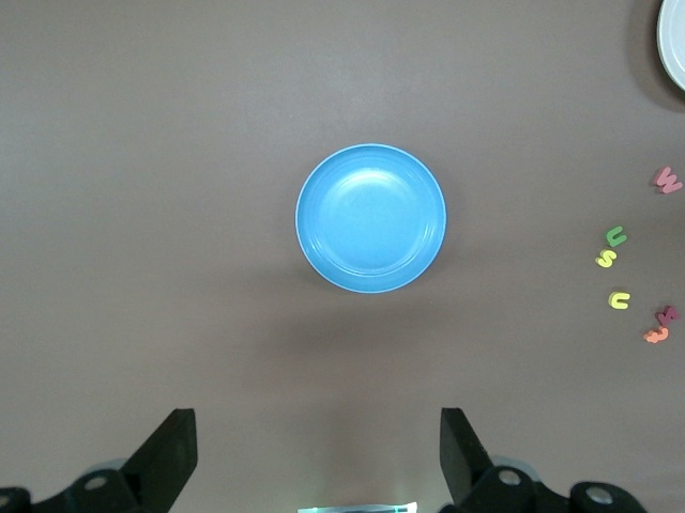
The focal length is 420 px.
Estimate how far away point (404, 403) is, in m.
0.627
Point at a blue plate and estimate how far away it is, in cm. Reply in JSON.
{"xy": [369, 214], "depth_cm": 56.2}
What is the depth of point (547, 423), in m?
0.631
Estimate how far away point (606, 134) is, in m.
0.541
